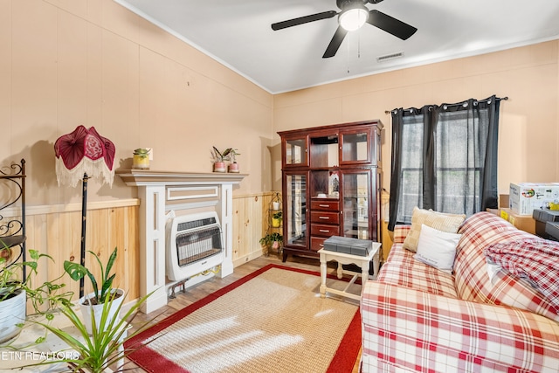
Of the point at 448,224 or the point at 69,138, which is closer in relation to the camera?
the point at 69,138

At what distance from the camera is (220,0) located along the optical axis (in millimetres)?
2115

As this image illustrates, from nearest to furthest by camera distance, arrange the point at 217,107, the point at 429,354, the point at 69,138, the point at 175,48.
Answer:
the point at 429,354 → the point at 69,138 → the point at 175,48 → the point at 217,107

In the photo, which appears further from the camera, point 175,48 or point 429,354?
point 175,48

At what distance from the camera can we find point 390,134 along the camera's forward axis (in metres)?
3.37

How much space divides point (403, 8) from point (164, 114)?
97.7 inches

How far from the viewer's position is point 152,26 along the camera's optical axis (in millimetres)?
2402

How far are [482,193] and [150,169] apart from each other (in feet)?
11.9

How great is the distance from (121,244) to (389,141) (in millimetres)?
3368

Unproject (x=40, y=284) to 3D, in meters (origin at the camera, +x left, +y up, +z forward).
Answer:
(1.70, -0.70, 1.74)

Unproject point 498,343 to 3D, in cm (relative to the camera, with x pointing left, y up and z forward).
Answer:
(-85, -61, 95)

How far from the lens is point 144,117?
2352 millimetres

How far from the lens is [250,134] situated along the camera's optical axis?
3795 millimetres

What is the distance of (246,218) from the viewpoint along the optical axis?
12.0 feet

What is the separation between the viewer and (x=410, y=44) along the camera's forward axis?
281 cm

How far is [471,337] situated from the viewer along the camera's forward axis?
989 millimetres

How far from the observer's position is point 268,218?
4129mm

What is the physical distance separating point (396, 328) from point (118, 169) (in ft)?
7.77

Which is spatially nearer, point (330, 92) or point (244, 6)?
point (244, 6)

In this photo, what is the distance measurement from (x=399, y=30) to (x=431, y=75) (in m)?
1.63

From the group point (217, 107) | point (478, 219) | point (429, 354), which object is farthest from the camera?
point (217, 107)

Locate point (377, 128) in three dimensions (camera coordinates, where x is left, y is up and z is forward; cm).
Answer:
(-127, 74, 316)

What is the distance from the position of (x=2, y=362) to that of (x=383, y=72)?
165 inches
